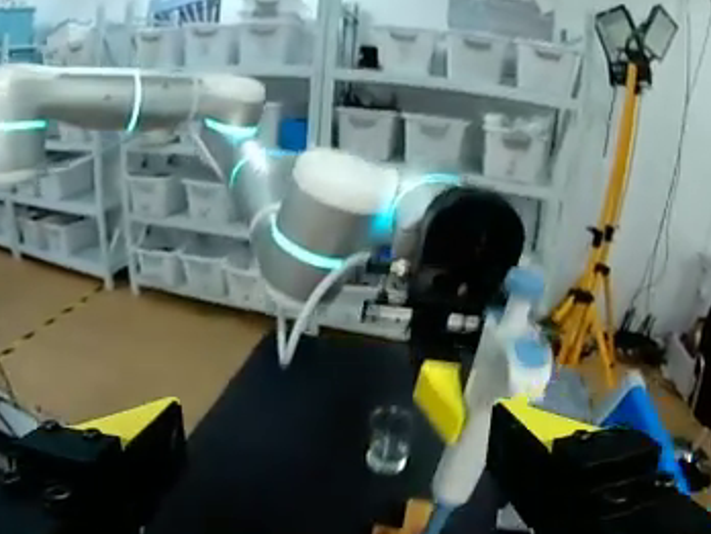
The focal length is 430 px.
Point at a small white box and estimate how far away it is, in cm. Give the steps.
Pixel: (368, 131)
Endpoints: (340, 131), (395, 137)
Size in pixels = sqrt((395 - 340)^2 + (137 - 131)^2) = 55 px
True size: about 25.3 cm
Distance = focal length * true size / size in pixels = 430 * 25.3 / 55 = 197.8 cm
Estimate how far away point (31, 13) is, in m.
2.418
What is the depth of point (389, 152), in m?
1.949
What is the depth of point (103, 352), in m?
1.927
